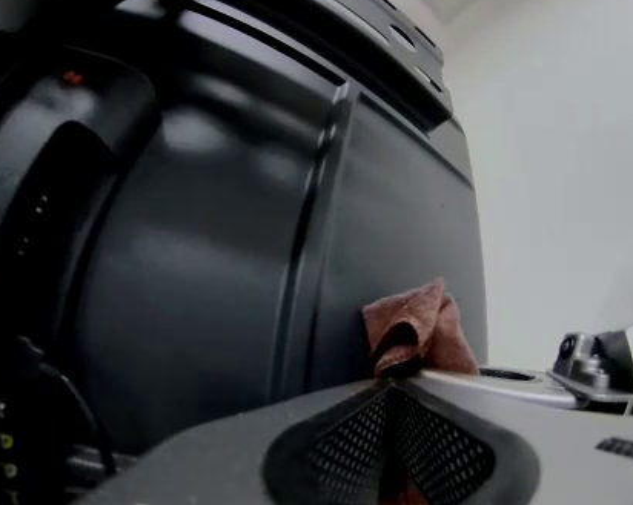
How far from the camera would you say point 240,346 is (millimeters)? 118 millimeters
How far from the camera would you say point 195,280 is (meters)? 0.118 meters
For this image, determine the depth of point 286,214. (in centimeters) 15.1 centimeters
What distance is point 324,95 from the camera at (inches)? 7.8 inches
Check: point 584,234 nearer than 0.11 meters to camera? Nope
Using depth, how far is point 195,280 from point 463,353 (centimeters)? 15.9 centimeters
